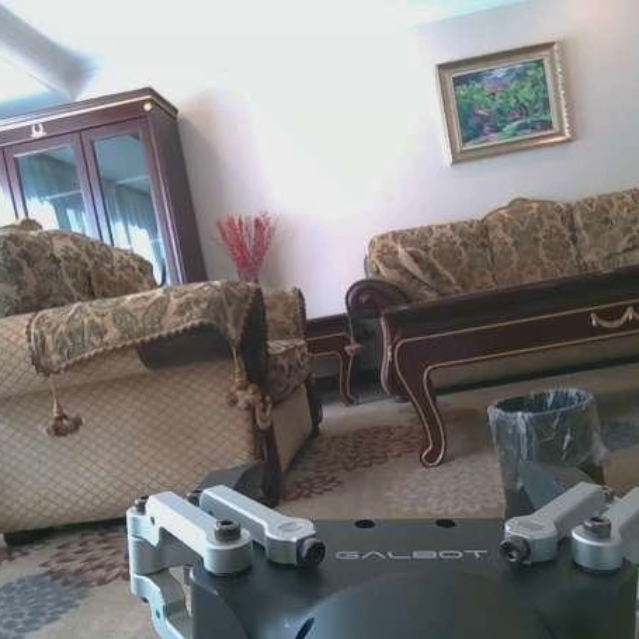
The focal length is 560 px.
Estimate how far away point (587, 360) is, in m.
2.796
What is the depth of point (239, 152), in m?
3.721
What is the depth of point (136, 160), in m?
3.395
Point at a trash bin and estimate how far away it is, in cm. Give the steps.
Pixel: (548, 441)
Opposite edges: (499, 459), (599, 439)
Span in the image = sqrt((599 - 499)**2 + (459 - 439)**2) = 102 px
Physical span ~ 20.7 cm
Depth = focal length * physical span / span in the image = 560 * 20.7 / 102 = 113.6 cm
